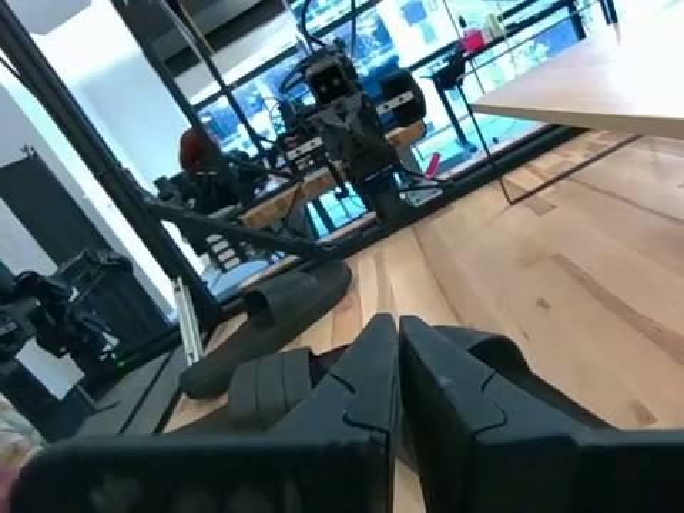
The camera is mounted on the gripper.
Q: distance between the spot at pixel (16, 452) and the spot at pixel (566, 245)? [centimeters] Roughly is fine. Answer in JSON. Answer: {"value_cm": 300}
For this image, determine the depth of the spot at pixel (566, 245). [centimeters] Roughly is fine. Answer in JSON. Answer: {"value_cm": 46}
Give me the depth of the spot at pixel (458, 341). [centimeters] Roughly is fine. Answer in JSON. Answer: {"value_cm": 30}
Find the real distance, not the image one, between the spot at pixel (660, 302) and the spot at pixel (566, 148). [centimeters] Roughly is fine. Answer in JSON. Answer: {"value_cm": 42}
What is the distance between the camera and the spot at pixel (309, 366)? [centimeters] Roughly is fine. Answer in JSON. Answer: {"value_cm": 43}
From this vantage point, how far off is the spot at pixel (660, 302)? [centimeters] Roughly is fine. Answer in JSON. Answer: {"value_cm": 33}
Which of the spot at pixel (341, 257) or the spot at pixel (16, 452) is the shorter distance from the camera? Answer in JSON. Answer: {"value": "spot at pixel (341, 257)"}
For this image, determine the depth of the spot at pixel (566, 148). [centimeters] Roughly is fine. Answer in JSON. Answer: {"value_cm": 69}
